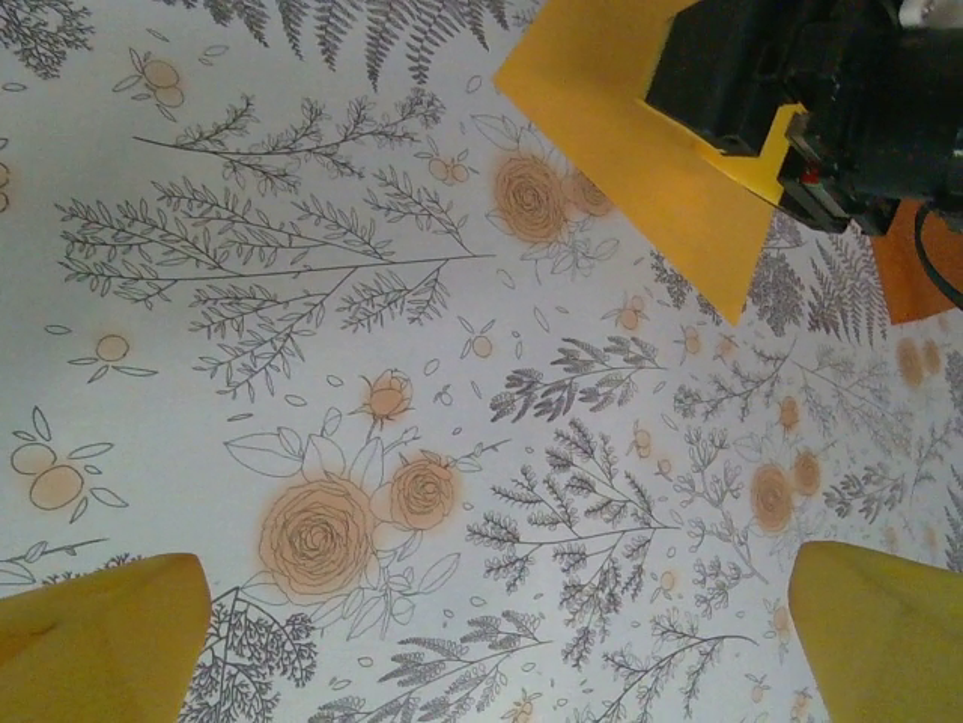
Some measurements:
how far left or right do the fingers have to go to be in line with the paper at pixel (632, 151)
Use inches. Taken left-right from the claw, the paper at pixel (632, 151) is located 3.0 inches to the right.
